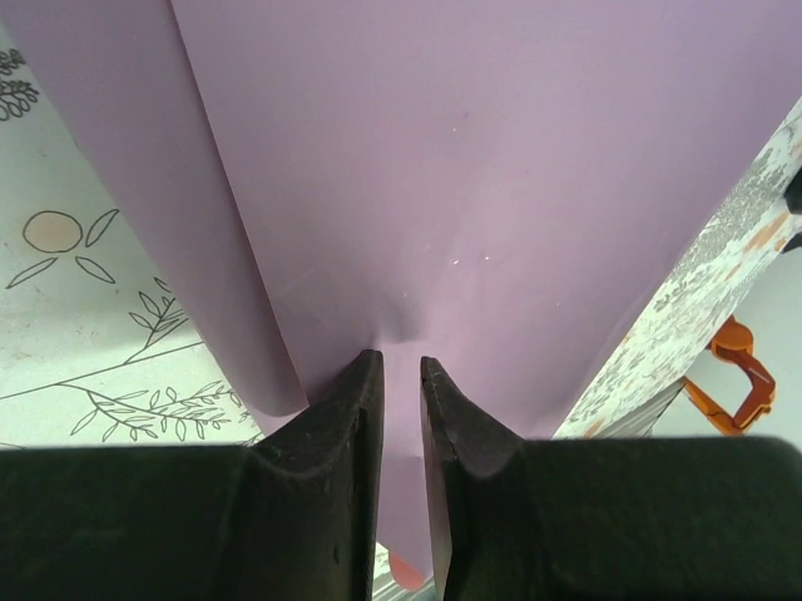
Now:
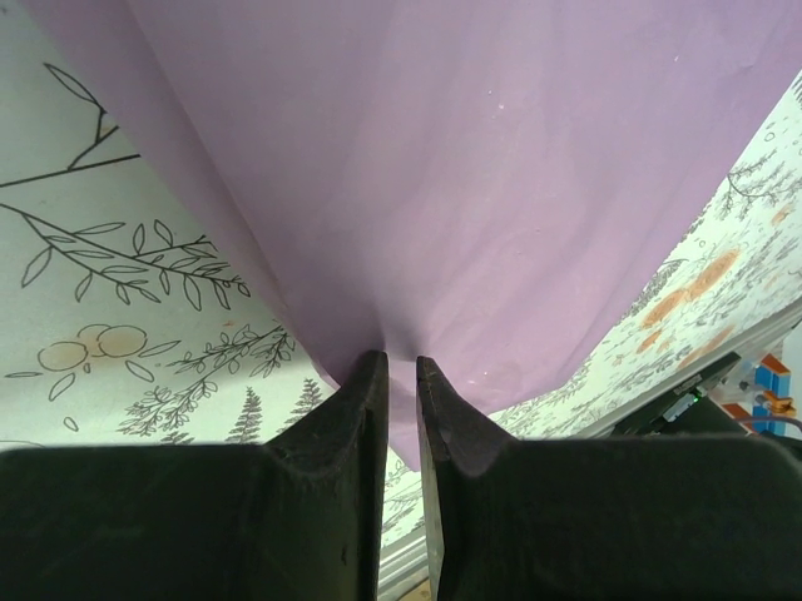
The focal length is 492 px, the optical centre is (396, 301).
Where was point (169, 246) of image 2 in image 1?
[173, 401]
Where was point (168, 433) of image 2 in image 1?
hidden
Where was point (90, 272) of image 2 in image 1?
[117, 422]
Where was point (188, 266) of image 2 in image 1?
[182, 413]
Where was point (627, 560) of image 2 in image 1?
on the gripper
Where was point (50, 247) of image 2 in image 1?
[97, 409]
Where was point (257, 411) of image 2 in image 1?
hidden
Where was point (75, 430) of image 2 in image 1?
hidden
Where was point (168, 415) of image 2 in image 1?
hidden
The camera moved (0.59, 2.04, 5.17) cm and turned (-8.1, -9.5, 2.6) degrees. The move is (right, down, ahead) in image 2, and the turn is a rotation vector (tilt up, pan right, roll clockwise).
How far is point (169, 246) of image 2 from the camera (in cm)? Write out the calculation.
Match in image 1: (173, 401)
Lens distortion: small
Without the rotation = (173, 401) rotated by (8.1, 9.5, -2.6) degrees = (271, 334)
Parallax in x = 271 - 169 = 102 px
Pixels from centre = 271 - 396 = -125 px
Depth = (focal length * move right - pixels from centre * move ahead) / parallax = (492 * 0.59 - (-125) * 5.17) / 102 = (290.28 - (-646.25)) / 102 = 936.53 / 102 = 9.2 cm
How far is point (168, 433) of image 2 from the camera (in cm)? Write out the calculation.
Match in image 1: hidden, so can't triangulate
Depth ~ 12.7 cm
